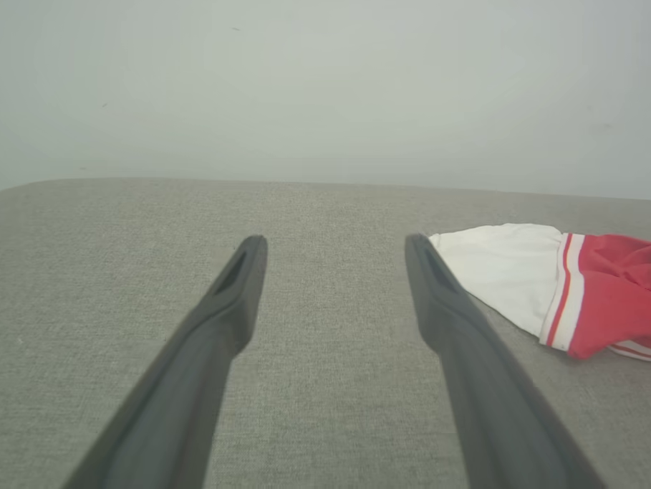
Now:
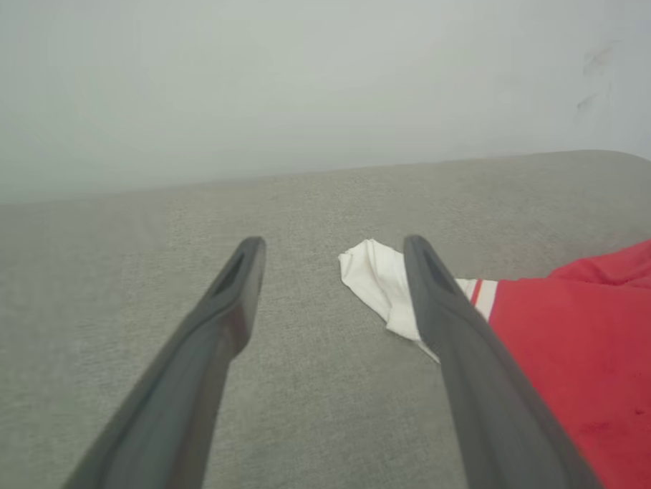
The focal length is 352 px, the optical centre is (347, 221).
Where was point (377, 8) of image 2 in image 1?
[477, 49]
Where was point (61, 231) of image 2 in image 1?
[196, 198]
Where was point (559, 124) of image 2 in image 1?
[650, 176]
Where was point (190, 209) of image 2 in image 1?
[298, 197]
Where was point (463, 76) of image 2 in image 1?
[553, 117]
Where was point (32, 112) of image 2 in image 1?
[177, 110]
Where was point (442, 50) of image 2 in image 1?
[535, 91]
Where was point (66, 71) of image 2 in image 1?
[211, 79]
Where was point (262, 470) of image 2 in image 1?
[361, 394]
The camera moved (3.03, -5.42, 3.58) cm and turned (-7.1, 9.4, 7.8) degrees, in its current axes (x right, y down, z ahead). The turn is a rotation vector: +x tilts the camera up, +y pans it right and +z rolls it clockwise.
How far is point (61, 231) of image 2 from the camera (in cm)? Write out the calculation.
Same point in image 1: (196, 198)
Lens distortion: too large to triangulate
Depth ≈ 31.9 cm
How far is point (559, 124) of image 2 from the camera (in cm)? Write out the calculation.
Same point in image 1: (650, 176)
Lens distortion: too large to triangulate
Depth ≈ 73.3 cm
